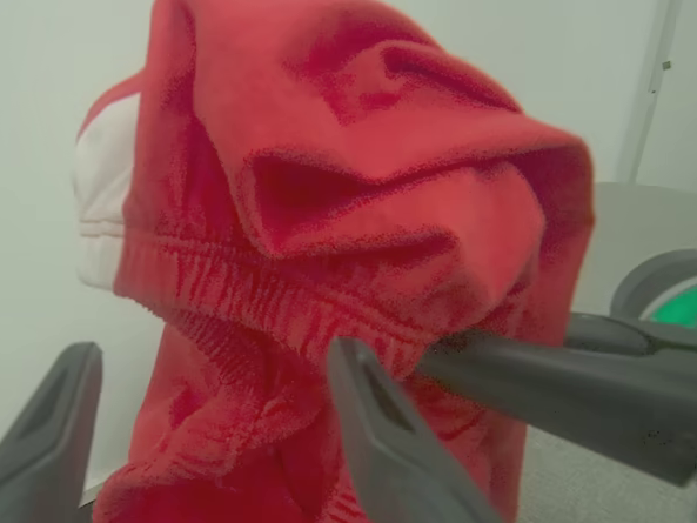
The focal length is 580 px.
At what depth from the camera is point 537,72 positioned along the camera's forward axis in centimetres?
116.9

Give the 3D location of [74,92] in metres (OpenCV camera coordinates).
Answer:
(-0.275, -0.176, 0.558)

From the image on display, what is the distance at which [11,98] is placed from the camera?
1.680 feet

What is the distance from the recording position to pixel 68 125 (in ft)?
1.846

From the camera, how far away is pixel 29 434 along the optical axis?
75mm

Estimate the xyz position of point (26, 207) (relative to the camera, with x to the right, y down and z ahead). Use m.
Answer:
(-0.330, -0.060, 0.552)

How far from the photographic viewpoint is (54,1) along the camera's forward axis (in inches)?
20.43

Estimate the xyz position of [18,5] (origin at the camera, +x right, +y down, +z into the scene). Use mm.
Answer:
(-299, -240, 495)

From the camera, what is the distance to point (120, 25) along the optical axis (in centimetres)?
57.4

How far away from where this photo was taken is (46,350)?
0.610m

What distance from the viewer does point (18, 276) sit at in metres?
0.564

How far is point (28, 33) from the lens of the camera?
50.9cm
